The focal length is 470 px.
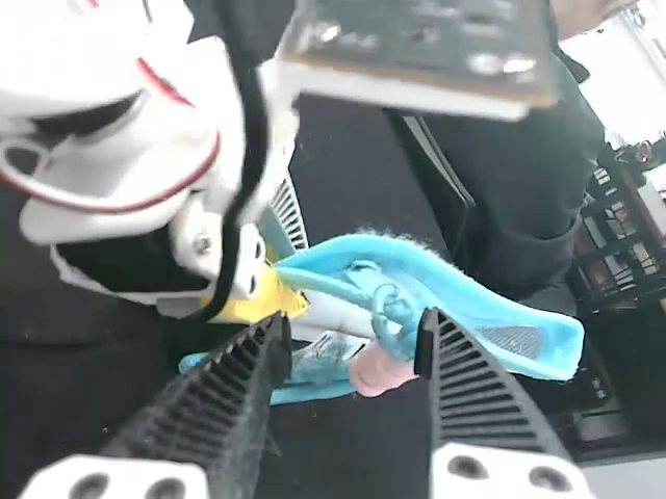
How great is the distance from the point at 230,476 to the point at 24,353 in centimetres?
21.5

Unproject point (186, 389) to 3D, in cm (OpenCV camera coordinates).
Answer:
(-3.2, 2.9, 9.7)

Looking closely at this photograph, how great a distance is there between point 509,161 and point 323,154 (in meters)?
0.270

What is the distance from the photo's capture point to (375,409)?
1.200ft

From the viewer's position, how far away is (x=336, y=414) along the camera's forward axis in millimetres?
342

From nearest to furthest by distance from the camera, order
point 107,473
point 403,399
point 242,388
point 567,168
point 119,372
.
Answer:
point 107,473
point 242,388
point 119,372
point 403,399
point 567,168

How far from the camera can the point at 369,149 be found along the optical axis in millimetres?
507

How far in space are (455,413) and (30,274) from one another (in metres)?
0.258

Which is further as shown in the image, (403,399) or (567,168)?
(567,168)

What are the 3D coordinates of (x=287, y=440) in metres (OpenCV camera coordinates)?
(-0.036, 0.126, 0.311)

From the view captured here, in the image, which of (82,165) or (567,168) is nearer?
(82,165)

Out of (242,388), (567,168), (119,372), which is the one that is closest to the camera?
(242,388)

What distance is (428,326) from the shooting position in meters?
0.122

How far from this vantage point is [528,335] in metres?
0.198

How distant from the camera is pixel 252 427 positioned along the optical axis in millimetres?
100

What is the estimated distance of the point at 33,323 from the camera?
9.88 inches

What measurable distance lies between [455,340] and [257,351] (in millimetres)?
49

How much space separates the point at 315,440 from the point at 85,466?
0.270m

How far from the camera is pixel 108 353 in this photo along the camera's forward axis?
26.7 cm

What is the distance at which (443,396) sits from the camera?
0.314ft

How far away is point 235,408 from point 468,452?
4.7 cm

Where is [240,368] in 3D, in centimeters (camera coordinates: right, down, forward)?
(-2.3, 2.7, 10.8)

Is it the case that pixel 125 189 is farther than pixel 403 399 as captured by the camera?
No
